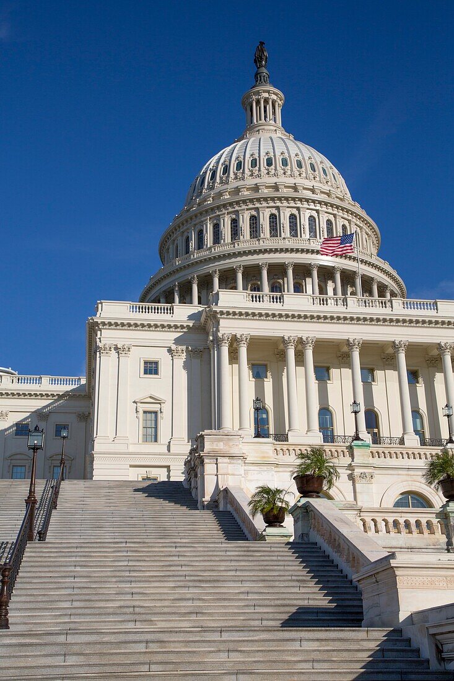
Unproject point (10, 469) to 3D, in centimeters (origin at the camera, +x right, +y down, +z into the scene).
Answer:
(-1831, 1091, 6788)

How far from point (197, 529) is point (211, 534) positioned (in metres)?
0.79

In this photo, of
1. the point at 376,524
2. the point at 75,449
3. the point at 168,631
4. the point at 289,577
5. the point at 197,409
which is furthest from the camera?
the point at 75,449

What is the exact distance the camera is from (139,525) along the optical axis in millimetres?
26109

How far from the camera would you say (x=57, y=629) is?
14531mm

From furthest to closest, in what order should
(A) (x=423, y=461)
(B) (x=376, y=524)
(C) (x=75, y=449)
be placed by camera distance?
(C) (x=75, y=449), (A) (x=423, y=461), (B) (x=376, y=524)

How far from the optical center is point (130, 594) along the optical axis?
1709 centimetres

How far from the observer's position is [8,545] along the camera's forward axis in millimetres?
23266

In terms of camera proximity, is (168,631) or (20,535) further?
(20,535)

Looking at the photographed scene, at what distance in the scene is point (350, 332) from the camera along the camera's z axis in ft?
198

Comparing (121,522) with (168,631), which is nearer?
(168,631)

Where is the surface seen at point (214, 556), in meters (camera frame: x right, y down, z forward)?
(-0.31, 5.45, 20.30)

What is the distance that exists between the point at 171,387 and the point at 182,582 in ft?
135

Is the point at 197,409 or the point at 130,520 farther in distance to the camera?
the point at 197,409

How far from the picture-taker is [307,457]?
2775 centimetres

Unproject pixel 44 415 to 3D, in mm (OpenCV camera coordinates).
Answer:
(-16044, 6576, 70812)

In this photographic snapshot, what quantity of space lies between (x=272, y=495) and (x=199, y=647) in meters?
10.7

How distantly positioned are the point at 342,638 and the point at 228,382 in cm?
4401

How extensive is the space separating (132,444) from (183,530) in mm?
31790

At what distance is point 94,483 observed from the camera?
125 feet

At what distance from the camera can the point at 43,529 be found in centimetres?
2409

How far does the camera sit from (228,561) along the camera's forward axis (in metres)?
19.8

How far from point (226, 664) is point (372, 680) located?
229 cm
